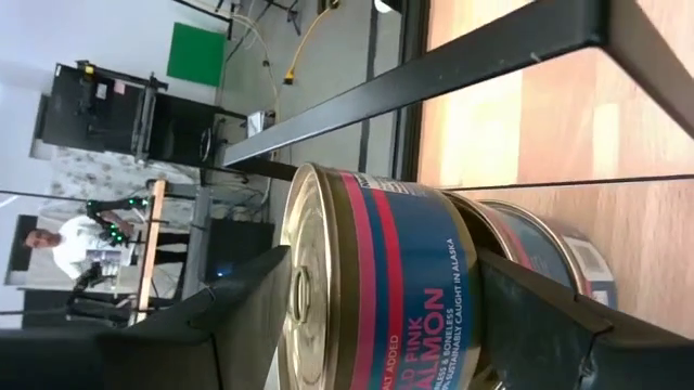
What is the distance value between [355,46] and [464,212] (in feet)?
7.383

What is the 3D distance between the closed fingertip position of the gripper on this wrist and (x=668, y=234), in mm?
121

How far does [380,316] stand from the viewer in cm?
7.8

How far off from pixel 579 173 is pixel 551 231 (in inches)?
3.98

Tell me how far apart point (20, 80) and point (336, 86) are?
3150 mm

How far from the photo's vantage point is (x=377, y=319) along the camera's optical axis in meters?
0.078

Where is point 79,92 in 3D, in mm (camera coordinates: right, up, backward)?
(-1899, 743, -2436)

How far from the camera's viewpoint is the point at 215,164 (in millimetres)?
3323

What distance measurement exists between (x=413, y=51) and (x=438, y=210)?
0.274 metres

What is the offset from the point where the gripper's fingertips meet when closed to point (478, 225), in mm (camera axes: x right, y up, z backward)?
(31, 10, -4)

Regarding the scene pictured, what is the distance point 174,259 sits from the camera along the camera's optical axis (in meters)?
2.781

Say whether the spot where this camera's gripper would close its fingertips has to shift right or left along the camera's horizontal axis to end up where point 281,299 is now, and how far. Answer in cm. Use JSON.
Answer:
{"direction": "left", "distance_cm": 2.8}

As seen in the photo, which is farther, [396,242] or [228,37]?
[228,37]

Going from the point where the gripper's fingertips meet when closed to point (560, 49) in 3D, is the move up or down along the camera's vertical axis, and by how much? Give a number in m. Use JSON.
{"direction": "up", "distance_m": 0.042}

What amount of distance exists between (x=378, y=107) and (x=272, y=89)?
3.313 metres

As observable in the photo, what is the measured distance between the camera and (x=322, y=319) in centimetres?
8.5

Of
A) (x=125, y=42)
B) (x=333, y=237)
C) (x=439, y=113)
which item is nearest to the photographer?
(x=333, y=237)

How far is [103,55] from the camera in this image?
3.581m

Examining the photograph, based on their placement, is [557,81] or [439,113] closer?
[557,81]

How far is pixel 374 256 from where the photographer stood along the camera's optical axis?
82 millimetres

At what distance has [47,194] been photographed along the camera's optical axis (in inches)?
129.20

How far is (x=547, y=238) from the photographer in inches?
5.18

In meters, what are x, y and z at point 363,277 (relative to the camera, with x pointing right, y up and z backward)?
(0.003, -0.018, -0.079)

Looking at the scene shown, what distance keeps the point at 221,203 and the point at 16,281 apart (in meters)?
1.814

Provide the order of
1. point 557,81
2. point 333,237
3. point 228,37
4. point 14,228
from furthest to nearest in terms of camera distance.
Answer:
point 228,37
point 14,228
point 557,81
point 333,237

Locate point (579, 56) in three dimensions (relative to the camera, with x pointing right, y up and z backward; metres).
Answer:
(0.144, 0.089, -0.219)
